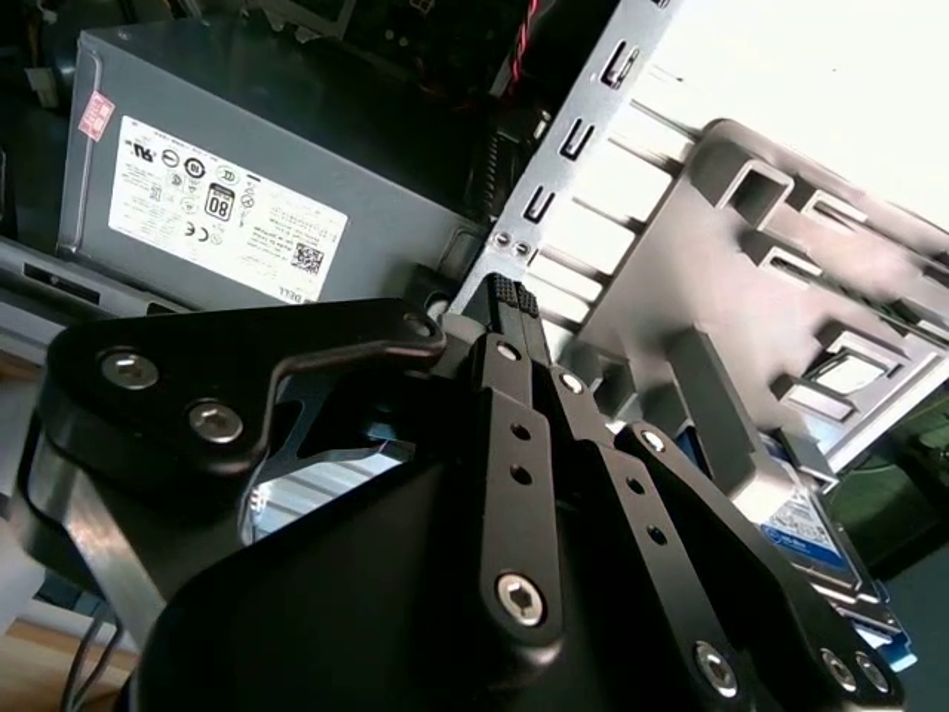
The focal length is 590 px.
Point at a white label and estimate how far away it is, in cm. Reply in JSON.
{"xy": [183, 200], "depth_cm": 20.1}
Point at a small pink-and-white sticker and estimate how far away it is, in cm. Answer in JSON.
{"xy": [97, 114], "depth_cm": 18.7}
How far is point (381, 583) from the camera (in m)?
0.067
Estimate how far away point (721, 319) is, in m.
0.385
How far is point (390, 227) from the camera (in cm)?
20.2
